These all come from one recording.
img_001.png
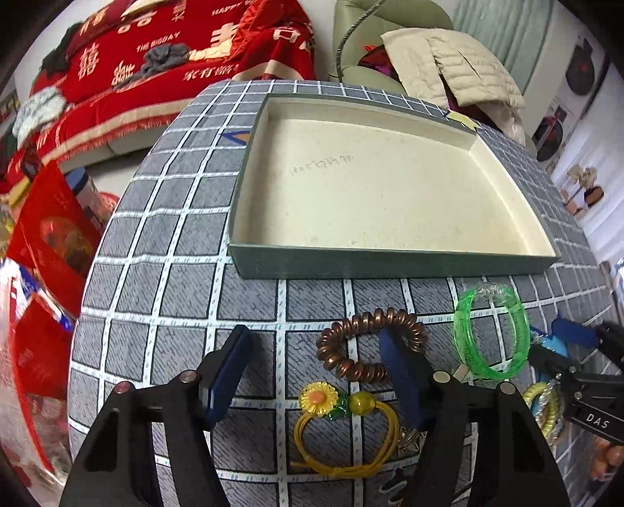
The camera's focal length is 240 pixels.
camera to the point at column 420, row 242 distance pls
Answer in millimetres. 165 mm
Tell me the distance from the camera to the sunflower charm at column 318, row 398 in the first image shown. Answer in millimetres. 106 mm
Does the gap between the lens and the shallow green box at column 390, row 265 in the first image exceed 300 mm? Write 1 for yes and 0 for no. 0
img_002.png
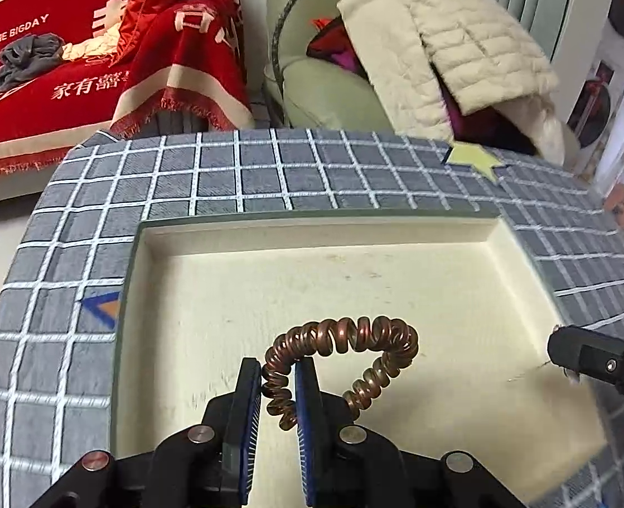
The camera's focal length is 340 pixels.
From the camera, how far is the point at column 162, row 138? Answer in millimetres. 332 mm
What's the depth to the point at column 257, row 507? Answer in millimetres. 133 mm
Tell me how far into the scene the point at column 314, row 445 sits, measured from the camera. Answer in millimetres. 72 mm
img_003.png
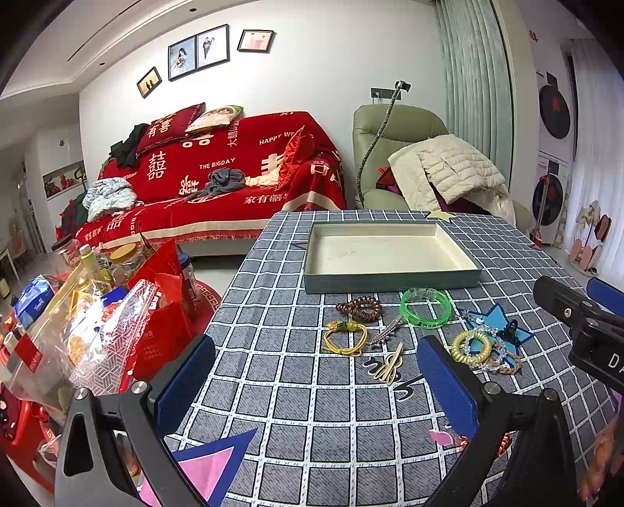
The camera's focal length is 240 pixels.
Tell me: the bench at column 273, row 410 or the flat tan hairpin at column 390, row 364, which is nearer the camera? the bench
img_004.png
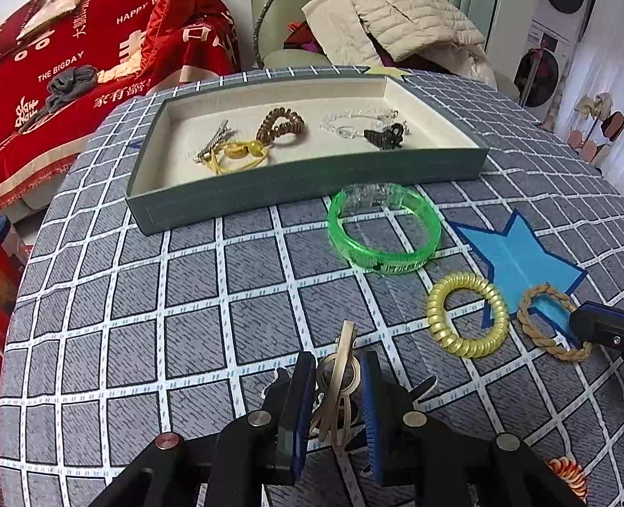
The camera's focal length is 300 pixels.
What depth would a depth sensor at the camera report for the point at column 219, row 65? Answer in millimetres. 798 mm
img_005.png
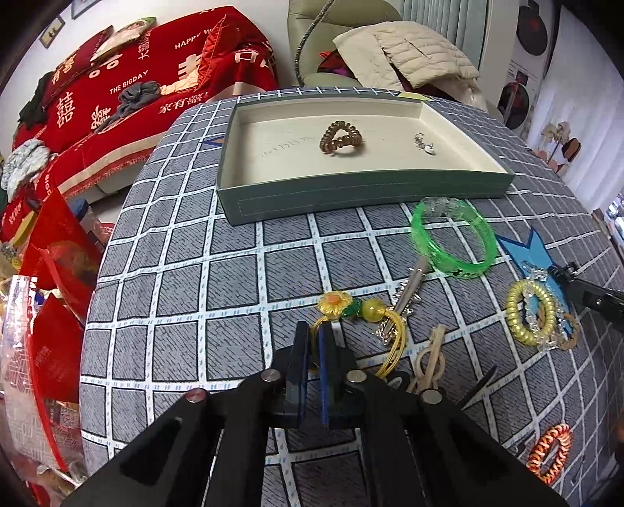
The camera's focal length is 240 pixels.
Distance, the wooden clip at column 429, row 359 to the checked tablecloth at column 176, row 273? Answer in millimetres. 172 mm
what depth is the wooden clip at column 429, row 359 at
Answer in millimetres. 116 mm
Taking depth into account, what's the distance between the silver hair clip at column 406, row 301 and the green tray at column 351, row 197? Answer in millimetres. 85 mm
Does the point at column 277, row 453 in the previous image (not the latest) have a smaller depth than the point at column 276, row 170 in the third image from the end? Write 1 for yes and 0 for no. 1
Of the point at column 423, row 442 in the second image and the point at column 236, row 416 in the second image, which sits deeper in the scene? the point at column 423, row 442 in the second image
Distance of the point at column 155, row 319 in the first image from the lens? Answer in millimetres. 120 mm
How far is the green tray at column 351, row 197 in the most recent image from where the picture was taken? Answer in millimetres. 172 mm
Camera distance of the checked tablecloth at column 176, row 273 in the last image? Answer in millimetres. 151 mm
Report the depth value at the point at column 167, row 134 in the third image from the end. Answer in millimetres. 1512 mm
